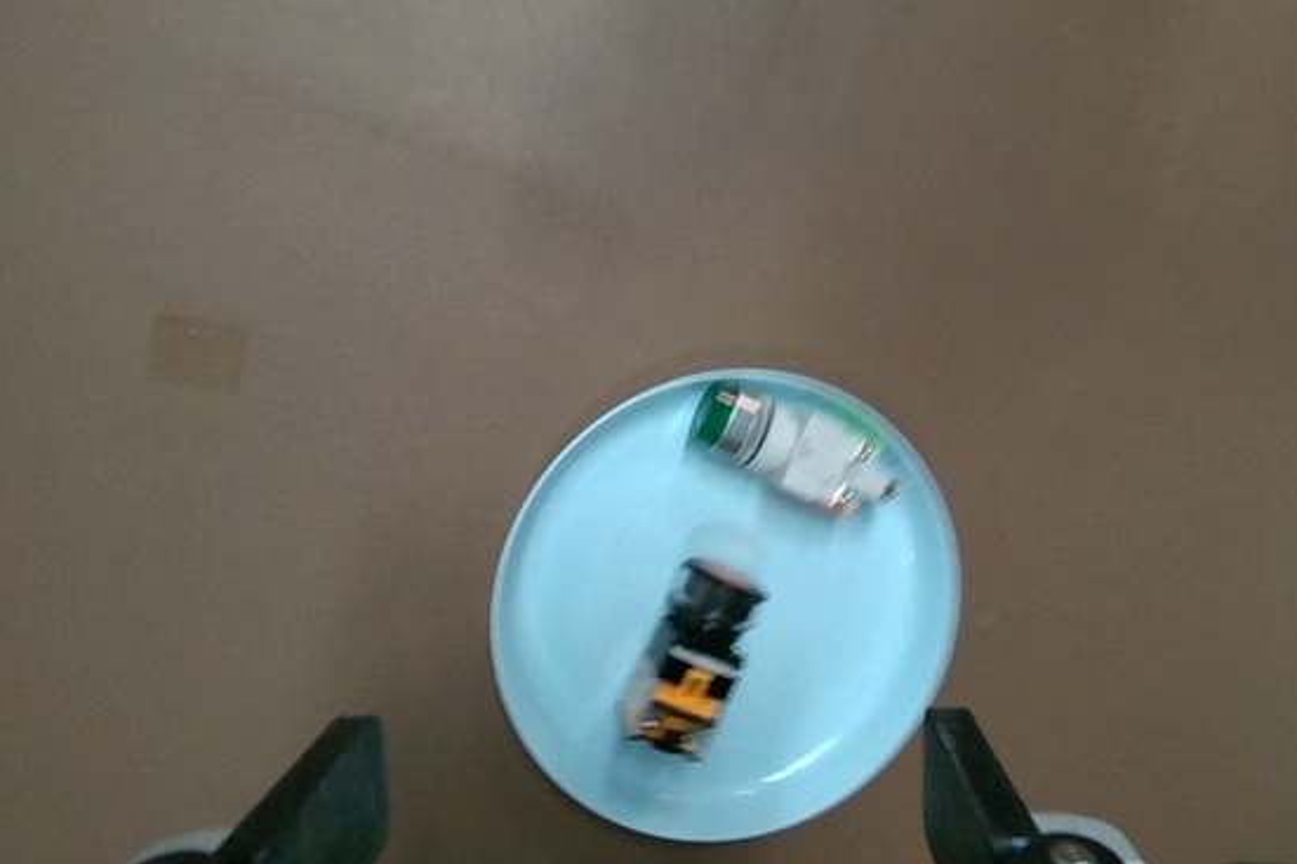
For this image, determine the depth of the orange switch @ column 700, row 662. A rough figure will do. Depth: 33 cm.
teleop here, will the light blue plate @ column 559, row 519 fit between the pads at 40 cm open? Yes
Guess how far the white-and-green component @ column 787, row 448 is from the lens. A rough figure will do. 34 cm from the camera.
